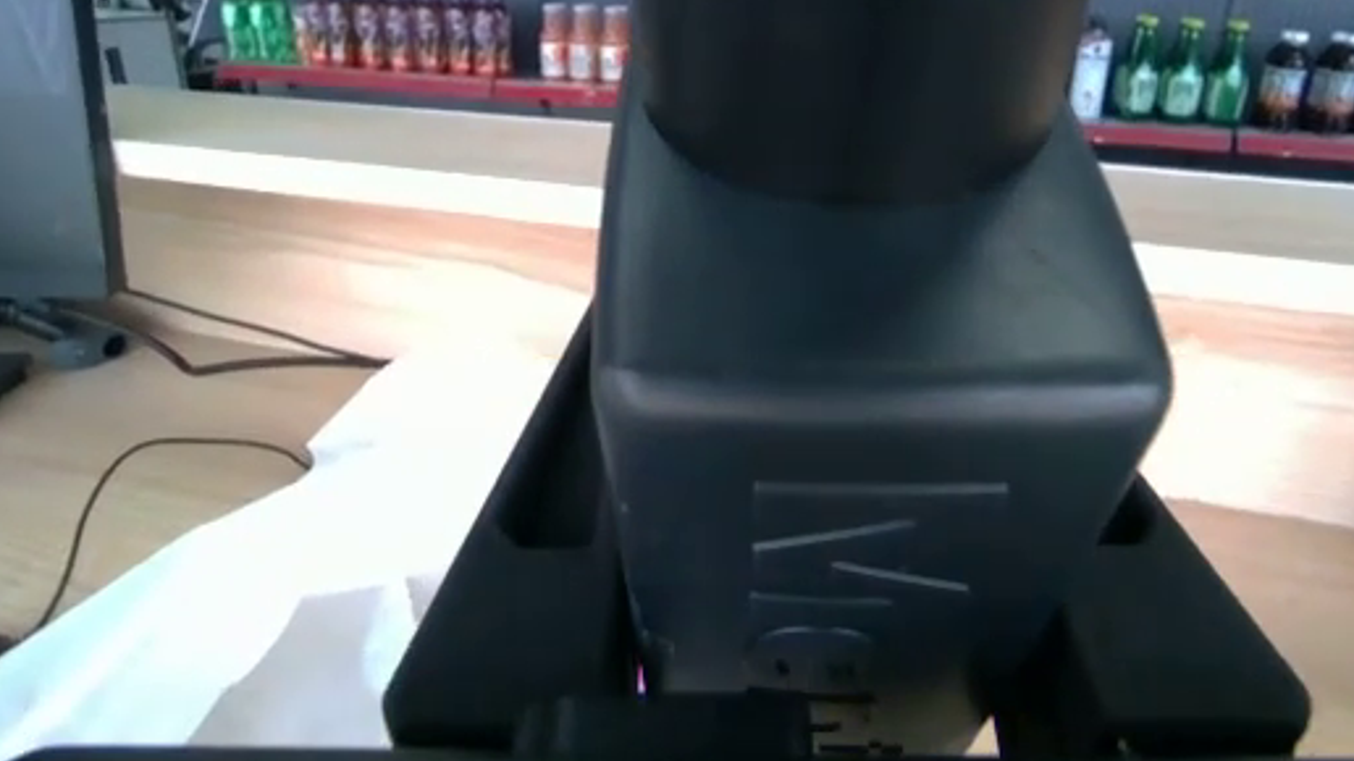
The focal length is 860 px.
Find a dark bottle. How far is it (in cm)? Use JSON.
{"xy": [1289, 64], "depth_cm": 151.3}
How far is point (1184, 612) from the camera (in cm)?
7.5
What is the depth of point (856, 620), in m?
0.074
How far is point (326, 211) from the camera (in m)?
0.524
